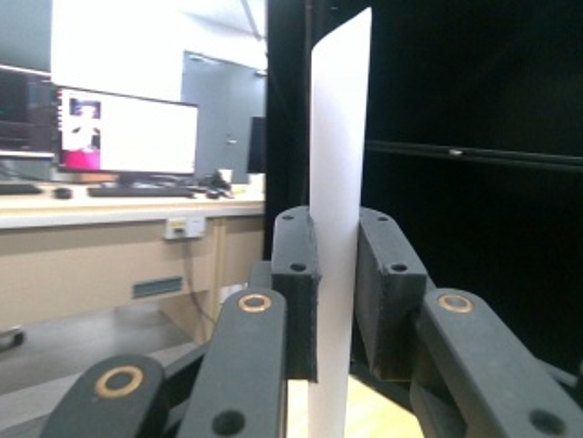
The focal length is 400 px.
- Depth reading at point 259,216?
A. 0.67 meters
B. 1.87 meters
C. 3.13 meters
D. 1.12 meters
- B
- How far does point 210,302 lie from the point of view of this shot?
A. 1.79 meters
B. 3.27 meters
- A
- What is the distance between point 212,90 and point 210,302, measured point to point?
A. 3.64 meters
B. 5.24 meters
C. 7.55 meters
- A
